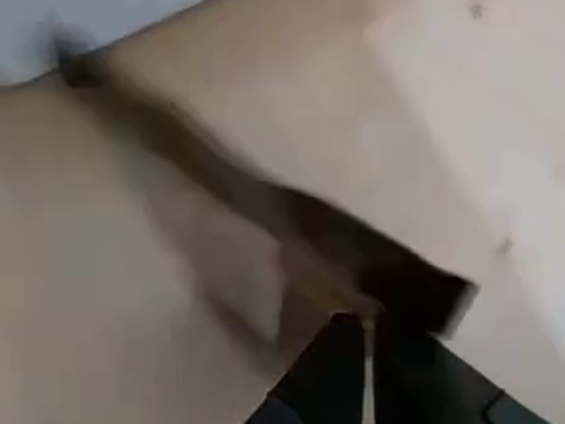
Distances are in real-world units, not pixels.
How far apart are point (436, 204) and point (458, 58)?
52 mm

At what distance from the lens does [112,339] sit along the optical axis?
21.2 cm

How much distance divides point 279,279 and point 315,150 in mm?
46

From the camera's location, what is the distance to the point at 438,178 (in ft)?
0.680

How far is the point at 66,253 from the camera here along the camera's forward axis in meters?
0.224

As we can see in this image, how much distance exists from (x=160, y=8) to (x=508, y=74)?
0.413 ft

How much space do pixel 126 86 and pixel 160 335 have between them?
0.093 m

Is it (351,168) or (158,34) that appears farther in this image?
(158,34)

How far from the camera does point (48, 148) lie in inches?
9.35

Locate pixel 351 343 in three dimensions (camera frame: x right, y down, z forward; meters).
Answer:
(0.010, 0.018, 0.090)

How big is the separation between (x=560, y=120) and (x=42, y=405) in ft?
0.629

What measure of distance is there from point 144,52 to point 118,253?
0.077m

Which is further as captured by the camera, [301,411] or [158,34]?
[158,34]

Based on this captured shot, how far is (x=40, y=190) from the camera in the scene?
233 millimetres

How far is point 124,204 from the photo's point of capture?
22.5cm

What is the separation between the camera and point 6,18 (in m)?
0.212

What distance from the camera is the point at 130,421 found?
204mm

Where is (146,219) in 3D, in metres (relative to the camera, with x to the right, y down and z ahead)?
(-0.047, 0.003, 0.222)

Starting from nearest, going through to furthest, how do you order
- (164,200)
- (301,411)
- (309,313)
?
1. (301,411)
2. (309,313)
3. (164,200)

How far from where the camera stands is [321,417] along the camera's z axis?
0.067m

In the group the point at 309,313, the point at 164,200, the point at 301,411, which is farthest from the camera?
the point at 164,200

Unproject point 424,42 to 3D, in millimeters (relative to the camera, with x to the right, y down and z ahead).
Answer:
(49, -58, 222)

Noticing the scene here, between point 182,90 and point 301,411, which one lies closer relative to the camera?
point 301,411
